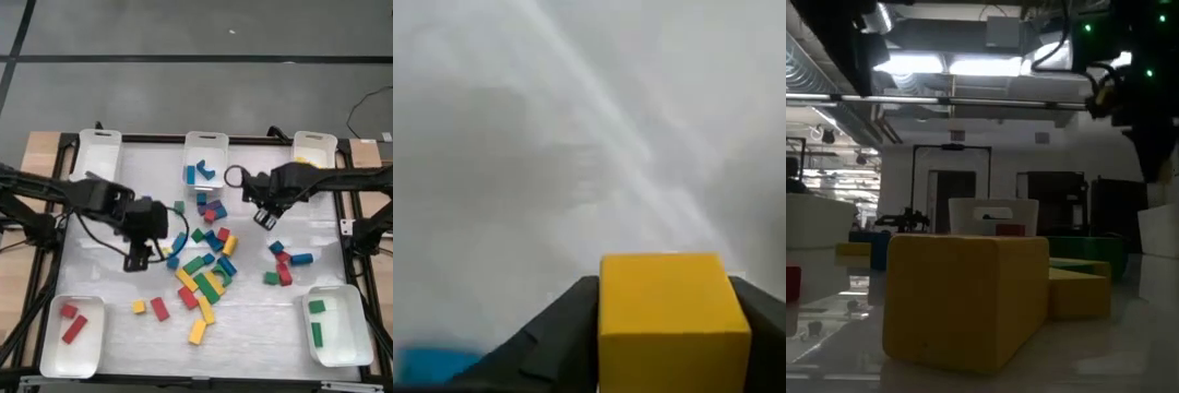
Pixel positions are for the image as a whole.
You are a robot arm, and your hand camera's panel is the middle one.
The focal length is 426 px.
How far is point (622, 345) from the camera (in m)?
0.082
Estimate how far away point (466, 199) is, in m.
0.191
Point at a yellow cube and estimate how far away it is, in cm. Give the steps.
Position in the image: (674, 341)
Edge pixels: (598, 346), (748, 346)
Apparent span = 748 - 598 = 150 px
True span: about 2.9 cm
Depth = focal length * true span / apparent span = 426 * 2.9 / 150 = 8.2 cm
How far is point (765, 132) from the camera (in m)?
0.225
